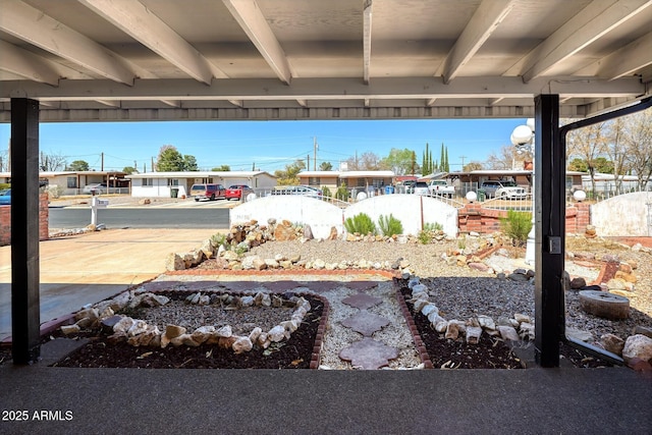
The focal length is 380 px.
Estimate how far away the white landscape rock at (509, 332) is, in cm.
350.4
